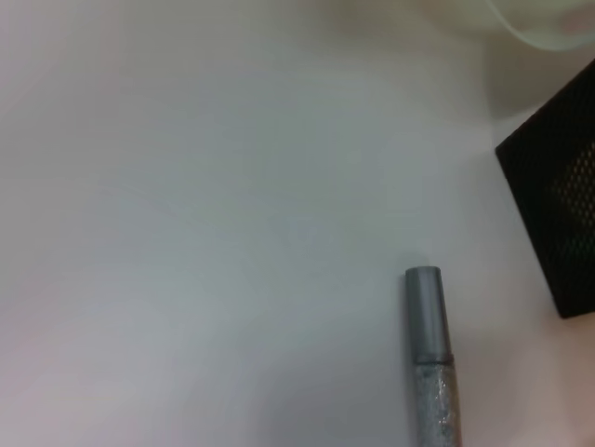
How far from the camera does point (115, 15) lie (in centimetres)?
21.8

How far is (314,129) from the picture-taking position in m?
0.217

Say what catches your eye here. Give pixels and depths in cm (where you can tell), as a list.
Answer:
- black mesh pen holder (558, 224)
- knife barrel (429, 354): 18.7 cm

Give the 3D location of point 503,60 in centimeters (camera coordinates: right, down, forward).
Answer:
(8.4, -7.0, 24.0)

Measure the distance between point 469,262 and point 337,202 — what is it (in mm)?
54

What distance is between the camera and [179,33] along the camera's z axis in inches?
8.67

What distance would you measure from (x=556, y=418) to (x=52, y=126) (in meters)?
0.205

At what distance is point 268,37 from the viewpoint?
226mm

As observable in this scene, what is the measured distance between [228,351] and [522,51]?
17.5cm

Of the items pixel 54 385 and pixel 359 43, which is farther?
pixel 359 43

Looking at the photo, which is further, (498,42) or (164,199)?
(498,42)

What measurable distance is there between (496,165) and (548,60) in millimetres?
57

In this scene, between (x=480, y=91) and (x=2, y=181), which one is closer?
(x=2, y=181)

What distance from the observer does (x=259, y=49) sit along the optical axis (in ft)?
0.734

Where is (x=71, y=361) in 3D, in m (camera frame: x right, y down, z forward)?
(-0.074, 0.043, 0.180)

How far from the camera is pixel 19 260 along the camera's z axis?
0.187 meters

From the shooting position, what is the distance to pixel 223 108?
214 mm

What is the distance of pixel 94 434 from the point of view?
0.574 feet
